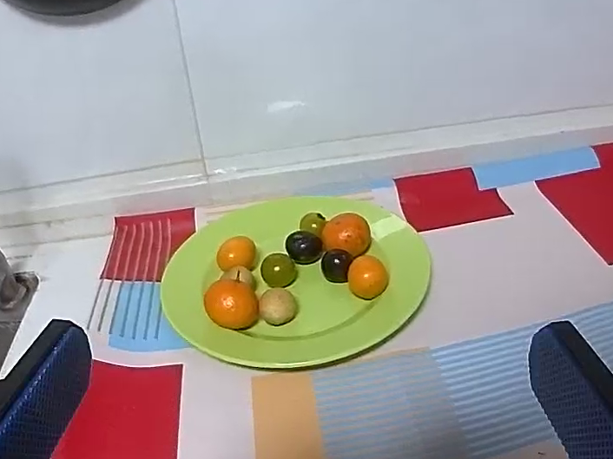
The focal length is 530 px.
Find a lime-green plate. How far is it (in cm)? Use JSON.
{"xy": [332, 326], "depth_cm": 37.7}
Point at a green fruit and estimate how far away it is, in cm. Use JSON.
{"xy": [280, 272], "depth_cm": 41.9}
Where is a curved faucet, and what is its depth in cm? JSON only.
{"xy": [0, 287], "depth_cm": 44.9}
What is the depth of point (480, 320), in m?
0.369
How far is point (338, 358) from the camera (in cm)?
33.3
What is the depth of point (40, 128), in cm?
49.1
